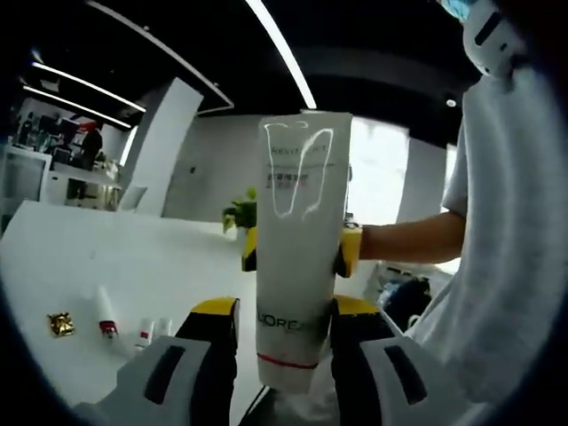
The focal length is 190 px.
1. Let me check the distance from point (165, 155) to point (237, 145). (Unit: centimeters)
122.5 cm.
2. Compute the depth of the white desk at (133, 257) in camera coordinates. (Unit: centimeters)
47.1 cm.
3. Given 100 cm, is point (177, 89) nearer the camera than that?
No.
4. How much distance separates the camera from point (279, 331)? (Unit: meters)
0.086 m.
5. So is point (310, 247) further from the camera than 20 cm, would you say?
No.
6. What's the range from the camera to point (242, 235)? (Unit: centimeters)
113.5 cm.
